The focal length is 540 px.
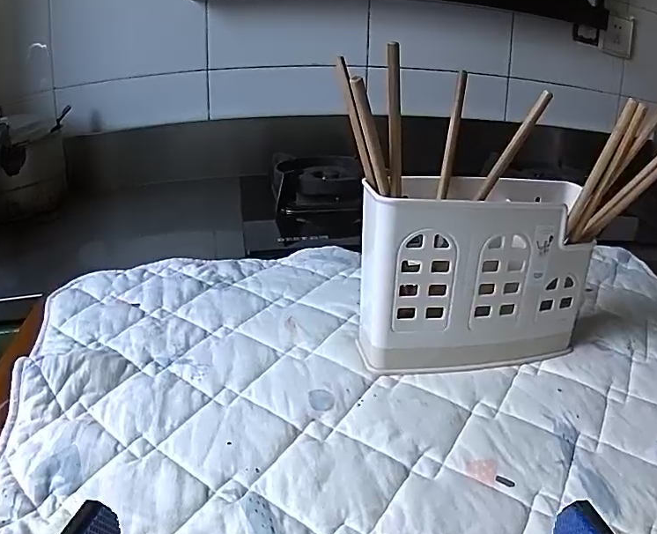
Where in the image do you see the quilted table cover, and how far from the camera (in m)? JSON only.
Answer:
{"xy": [329, 532], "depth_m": 0.279}

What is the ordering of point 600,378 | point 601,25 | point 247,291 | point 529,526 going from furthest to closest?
1. point 601,25
2. point 247,291
3. point 600,378
4. point 529,526

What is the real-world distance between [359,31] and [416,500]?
1009 mm

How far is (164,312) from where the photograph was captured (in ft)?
1.72

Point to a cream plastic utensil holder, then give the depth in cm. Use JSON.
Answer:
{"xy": [469, 275], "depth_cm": 40.1}

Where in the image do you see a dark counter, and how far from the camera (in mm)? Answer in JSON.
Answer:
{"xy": [119, 222], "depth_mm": 867}

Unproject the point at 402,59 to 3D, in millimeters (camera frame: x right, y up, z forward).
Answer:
(158, 456, 1118)

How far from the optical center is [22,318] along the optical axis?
0.63 m

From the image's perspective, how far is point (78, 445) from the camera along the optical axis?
0.34m

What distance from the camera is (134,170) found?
1083 mm

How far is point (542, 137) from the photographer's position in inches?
47.50

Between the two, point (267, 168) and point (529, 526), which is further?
point (267, 168)

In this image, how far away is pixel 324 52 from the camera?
108.8 cm

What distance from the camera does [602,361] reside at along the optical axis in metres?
0.45

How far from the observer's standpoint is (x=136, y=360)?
0.44m

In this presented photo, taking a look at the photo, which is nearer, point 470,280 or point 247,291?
point 470,280

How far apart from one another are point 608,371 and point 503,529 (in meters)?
0.22

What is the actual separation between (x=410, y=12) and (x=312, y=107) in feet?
0.99

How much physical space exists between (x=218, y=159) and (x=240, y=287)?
0.61m

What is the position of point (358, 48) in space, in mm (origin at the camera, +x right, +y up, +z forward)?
(62, 468, 1094)
